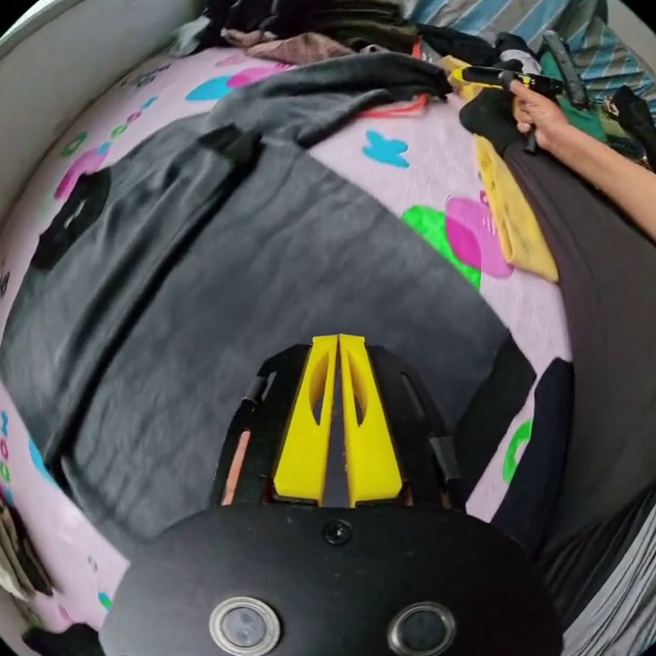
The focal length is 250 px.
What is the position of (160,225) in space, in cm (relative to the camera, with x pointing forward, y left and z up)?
(22.9, 18.4, 11.5)

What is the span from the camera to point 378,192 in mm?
297

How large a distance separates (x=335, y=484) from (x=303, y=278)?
205 mm

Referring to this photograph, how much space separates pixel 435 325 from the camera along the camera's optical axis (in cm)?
25.5

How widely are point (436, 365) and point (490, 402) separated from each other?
0.287 feet

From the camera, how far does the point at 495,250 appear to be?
11.81 inches

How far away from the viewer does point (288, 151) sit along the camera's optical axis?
0.276 m

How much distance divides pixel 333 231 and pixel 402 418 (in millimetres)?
231

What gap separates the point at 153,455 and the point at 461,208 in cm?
49.0

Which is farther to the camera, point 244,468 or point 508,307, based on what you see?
point 508,307

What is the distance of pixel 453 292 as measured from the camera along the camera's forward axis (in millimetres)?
265

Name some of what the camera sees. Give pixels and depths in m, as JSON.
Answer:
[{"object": "pink patterned sheet", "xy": [425, 167], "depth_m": 0.321}, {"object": "grey sweater", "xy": [255, 282], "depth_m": 0.247}]

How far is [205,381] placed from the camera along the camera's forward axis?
0.222 m

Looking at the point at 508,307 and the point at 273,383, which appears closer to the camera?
the point at 273,383

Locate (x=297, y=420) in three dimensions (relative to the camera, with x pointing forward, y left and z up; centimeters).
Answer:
(7.9, 1.0, -3.0)

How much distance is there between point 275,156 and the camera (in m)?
0.272

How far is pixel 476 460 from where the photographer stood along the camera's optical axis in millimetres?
235

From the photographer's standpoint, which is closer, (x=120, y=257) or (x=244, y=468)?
(x=244, y=468)
